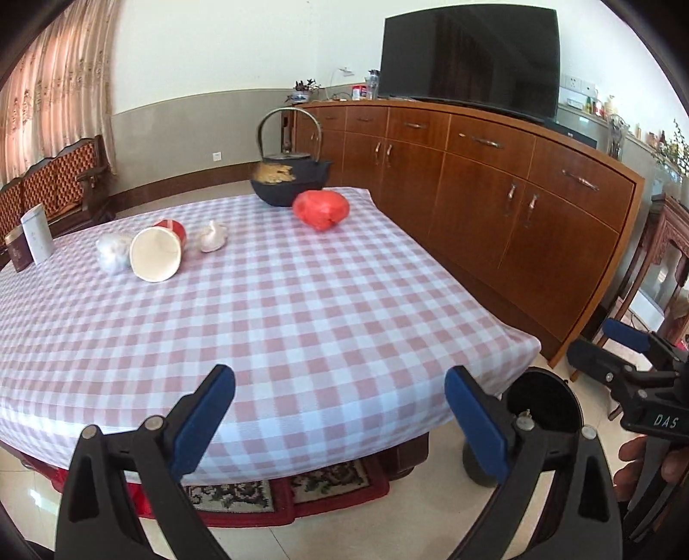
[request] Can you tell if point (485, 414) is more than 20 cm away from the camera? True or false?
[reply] False.
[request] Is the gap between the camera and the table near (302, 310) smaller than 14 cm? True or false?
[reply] False.
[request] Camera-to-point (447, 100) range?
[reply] 100.6 cm.
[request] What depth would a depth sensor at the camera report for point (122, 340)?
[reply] 19.1 cm.
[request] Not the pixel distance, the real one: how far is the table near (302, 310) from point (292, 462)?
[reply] 13.6 cm.
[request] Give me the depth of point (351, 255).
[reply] 33.1 cm.
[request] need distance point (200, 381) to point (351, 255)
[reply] 23.0 cm.
